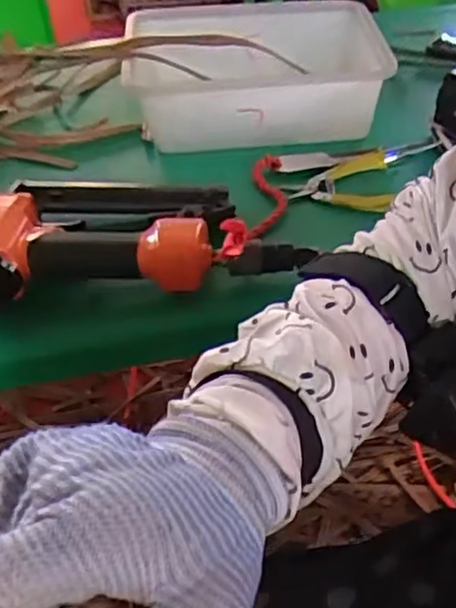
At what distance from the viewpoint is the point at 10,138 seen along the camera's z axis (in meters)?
0.761

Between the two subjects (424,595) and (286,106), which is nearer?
(424,595)

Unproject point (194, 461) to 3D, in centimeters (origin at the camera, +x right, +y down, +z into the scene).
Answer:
(-1.1, 5.4, 21.7)

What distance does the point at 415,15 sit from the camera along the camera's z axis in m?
0.900

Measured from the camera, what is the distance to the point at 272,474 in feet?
0.745

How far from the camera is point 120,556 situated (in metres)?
0.172

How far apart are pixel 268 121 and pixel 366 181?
12.9 cm

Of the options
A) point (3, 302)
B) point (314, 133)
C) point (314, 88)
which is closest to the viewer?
point (3, 302)

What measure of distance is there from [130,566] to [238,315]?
1.152ft

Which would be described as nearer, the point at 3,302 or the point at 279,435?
the point at 279,435

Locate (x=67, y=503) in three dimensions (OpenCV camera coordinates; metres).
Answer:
(-0.044, 0.056, 0.178)

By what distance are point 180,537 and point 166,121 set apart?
1.980 feet

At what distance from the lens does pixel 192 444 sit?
230mm

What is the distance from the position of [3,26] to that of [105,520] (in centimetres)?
115.5

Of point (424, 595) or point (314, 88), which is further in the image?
point (314, 88)

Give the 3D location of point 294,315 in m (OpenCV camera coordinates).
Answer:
(0.029, 0.006, 0.278)

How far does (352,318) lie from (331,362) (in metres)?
0.032

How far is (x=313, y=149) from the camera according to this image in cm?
70.0

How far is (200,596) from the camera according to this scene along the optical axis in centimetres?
18.1

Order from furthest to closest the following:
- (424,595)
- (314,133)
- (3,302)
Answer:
(314,133) → (3,302) → (424,595)

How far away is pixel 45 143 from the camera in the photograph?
0.757 metres

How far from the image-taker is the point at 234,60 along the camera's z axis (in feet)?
2.459
